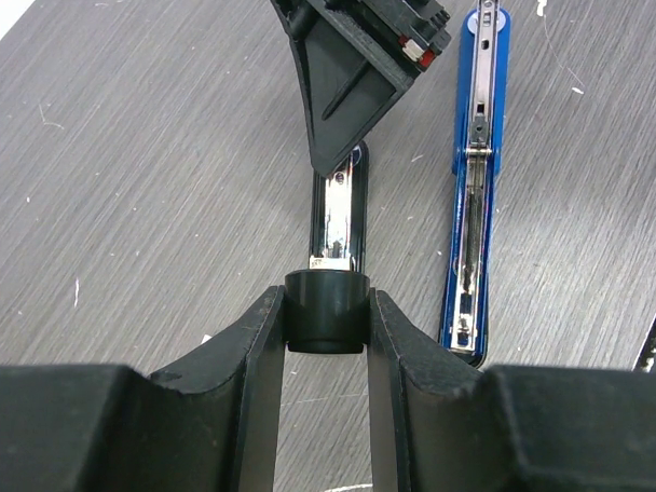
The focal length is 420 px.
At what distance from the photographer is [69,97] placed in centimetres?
43.8

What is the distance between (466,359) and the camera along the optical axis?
23.5cm

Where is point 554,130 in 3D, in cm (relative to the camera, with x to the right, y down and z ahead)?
(16.1, -8.2, 29.9)

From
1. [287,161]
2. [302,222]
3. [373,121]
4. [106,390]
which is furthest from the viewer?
[287,161]

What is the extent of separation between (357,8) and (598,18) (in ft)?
0.763

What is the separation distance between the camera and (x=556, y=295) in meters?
0.260

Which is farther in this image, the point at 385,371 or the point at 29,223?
the point at 29,223

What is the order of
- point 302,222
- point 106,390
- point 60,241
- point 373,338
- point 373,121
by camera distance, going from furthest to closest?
point 60,241
point 302,222
point 373,121
point 373,338
point 106,390

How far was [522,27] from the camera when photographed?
0.335 meters

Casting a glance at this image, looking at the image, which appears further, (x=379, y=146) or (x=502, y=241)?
(x=379, y=146)

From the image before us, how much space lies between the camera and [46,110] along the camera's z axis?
44.0cm

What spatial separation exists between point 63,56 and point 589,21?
515mm

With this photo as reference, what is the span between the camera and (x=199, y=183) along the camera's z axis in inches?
14.10

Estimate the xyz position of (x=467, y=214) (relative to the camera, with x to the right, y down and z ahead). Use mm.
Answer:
(88, -20, 267)

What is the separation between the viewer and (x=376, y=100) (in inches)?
8.59

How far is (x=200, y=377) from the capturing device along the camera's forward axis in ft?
0.238

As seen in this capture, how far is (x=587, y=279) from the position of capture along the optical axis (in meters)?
0.259

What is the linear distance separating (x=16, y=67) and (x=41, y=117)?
9.6 centimetres

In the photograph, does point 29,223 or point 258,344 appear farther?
point 29,223

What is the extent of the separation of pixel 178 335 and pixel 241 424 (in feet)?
0.845

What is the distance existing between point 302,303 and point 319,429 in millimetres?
168

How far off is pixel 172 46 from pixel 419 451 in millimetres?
465

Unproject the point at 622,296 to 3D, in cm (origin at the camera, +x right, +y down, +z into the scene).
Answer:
(17.7, 3.0, 25.1)
